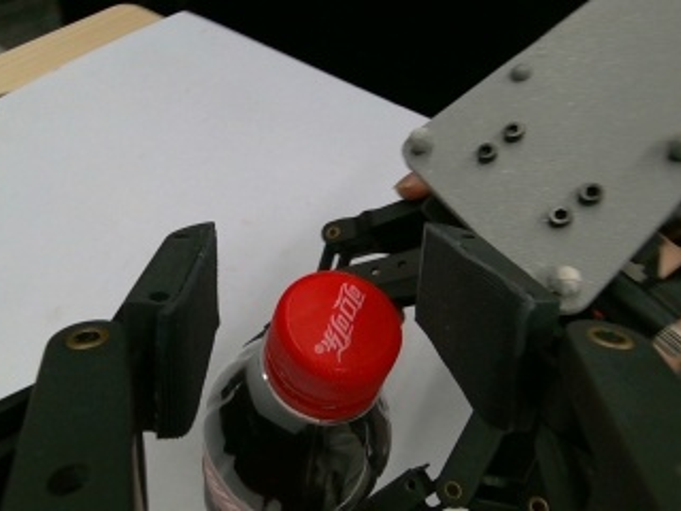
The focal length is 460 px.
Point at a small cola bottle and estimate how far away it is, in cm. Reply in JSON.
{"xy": [316, 473], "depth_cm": 11.1}
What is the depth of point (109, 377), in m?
0.06
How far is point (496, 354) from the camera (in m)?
0.08
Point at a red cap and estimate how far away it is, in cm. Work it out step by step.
Location: (333, 345)
Opposite edges: (274, 317), (386, 373)
Apparent span = √((386 − 274)² + (373 − 317)²) = 125 px
Actual span ≈ 2.5 cm
Depth = focal length × actual span ÷ apparent span = 460 × 2.5 ÷ 125 = 9.2 cm
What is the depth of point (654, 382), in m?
0.06
